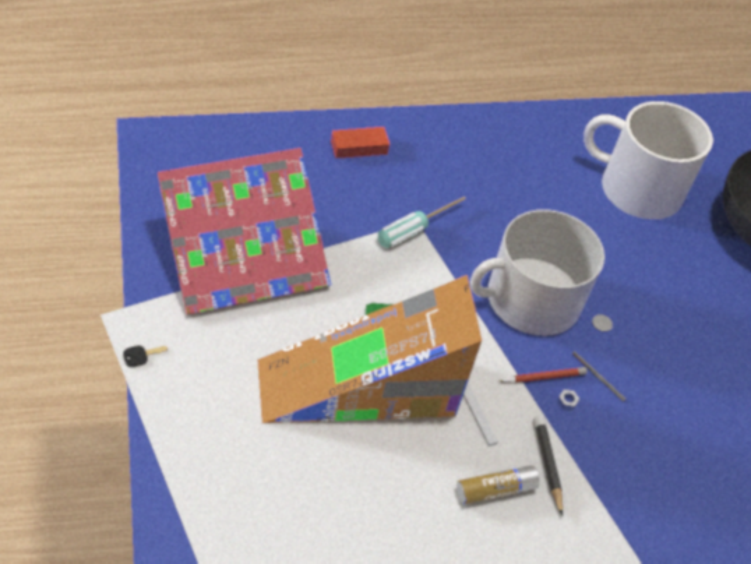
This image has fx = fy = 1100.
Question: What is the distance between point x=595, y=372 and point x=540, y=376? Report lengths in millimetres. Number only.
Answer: 56

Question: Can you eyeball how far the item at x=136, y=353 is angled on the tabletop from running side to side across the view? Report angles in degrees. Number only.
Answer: 23

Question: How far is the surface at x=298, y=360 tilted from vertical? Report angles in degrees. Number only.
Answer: 56

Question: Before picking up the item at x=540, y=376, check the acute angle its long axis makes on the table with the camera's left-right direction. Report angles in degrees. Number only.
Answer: 13

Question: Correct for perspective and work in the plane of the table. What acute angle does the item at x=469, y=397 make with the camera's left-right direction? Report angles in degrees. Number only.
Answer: 69

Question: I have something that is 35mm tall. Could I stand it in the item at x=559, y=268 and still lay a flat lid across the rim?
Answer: yep

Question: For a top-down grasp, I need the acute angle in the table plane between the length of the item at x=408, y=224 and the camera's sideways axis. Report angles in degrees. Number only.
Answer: 38

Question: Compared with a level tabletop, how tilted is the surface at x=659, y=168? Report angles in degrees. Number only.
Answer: 90

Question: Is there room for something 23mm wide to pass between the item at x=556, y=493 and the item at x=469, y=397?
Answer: yep

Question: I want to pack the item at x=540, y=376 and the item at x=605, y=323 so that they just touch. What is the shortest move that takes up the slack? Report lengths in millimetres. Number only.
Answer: 54

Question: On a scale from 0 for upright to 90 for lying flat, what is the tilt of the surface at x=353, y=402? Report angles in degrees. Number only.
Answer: 0

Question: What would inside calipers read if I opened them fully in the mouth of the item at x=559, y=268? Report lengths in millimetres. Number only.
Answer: 94

